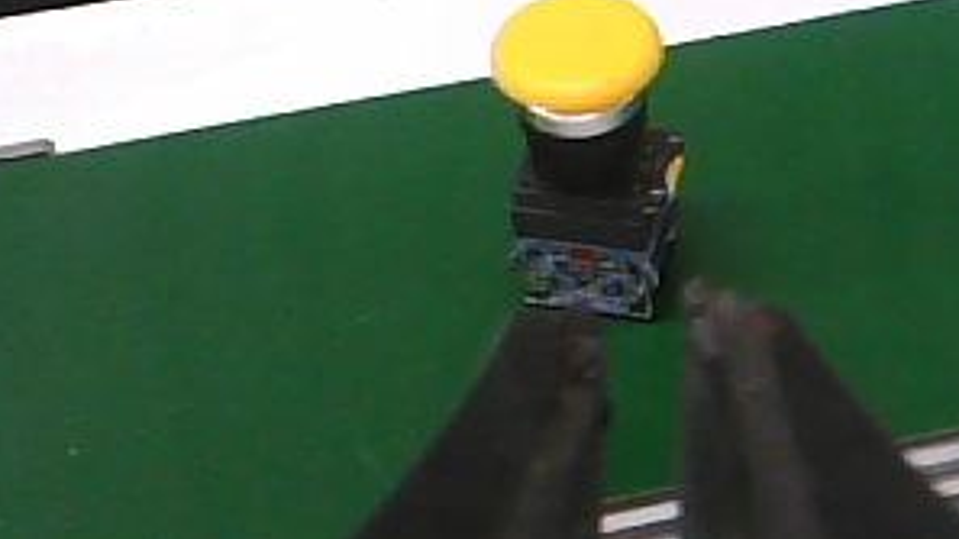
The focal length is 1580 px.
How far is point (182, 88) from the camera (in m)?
0.563
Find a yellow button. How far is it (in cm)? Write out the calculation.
Location: (579, 53)
Edges: (492, 51), (660, 51)
Size in the image = 660 - 492 = 168 px
Real size ≈ 3.6 cm
Depth = focal length * real size / size in the image = 1580 * 3.6 / 168 = 33.9 cm
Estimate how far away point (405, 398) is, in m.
0.366
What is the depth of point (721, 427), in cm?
10.3
